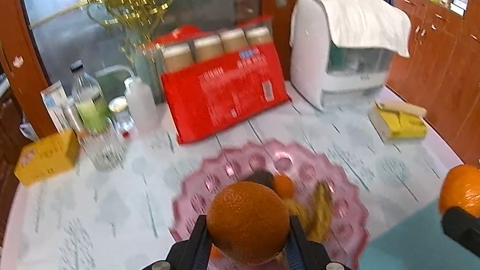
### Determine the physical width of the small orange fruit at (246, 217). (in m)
0.037 meters

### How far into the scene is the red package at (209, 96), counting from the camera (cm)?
45.8 centimeters

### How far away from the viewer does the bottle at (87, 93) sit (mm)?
447 millimeters

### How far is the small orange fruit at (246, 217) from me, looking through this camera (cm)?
9.6 centimeters

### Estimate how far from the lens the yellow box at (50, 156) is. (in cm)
42.4 centimeters

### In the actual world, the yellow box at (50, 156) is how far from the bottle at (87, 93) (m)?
0.172 meters

